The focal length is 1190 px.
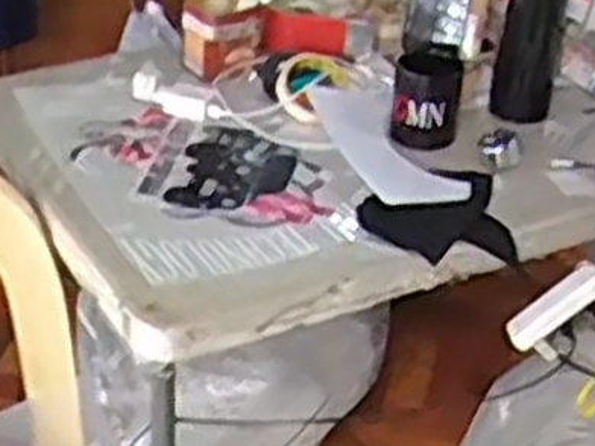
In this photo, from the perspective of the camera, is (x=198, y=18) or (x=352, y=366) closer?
(x=198, y=18)

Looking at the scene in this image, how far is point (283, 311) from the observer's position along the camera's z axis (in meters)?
1.196

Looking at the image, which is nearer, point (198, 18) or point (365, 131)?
point (365, 131)

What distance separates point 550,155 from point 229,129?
0.404 meters

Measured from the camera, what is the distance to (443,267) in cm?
129.0

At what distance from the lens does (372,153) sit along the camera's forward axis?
4.703 ft

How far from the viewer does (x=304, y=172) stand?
1.430 metres

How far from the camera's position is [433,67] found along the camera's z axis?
1440 mm

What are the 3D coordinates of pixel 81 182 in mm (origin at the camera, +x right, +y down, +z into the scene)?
(-251, -46, 1373)

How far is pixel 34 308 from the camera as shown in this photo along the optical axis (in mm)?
1372

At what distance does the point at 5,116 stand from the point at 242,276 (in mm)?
459

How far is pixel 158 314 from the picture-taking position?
114.8 centimetres

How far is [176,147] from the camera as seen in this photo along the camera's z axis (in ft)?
4.795

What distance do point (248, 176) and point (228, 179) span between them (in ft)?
0.086

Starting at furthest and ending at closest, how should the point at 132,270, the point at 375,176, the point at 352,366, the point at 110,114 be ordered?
the point at 352,366, the point at 110,114, the point at 375,176, the point at 132,270

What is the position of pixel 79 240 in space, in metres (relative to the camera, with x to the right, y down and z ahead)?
(-0.236, 0.019, 1.280)

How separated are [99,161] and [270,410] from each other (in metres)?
0.620

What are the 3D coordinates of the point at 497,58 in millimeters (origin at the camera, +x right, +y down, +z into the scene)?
(269, -222, 1612)

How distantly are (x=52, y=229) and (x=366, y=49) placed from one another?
604 millimetres

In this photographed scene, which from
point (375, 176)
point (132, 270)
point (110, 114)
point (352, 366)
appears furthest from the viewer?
point (352, 366)

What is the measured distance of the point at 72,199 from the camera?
133.3 cm

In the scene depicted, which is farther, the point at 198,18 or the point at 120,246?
the point at 198,18

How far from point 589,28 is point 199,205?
62.6cm
